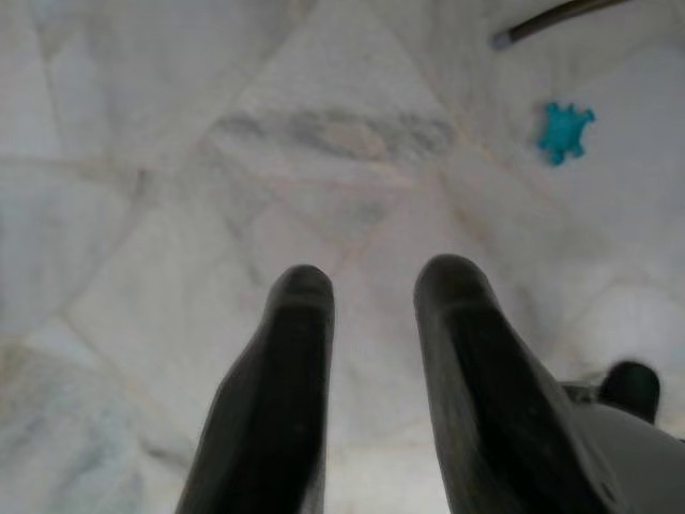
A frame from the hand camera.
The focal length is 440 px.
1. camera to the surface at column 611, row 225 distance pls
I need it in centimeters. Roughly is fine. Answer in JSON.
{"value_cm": 62}
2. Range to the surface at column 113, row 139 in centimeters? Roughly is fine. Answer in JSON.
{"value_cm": 74}
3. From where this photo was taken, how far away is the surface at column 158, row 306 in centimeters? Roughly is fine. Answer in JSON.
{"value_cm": 69}
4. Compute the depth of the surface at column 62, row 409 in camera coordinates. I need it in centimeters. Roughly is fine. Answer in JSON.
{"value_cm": 70}
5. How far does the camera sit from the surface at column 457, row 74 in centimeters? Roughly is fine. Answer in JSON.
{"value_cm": 66}
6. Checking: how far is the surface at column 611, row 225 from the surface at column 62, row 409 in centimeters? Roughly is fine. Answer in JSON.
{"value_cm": 89}
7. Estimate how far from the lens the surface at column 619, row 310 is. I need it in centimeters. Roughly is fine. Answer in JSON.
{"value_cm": 61}
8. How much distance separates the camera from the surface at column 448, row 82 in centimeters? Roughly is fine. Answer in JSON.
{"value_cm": 66}
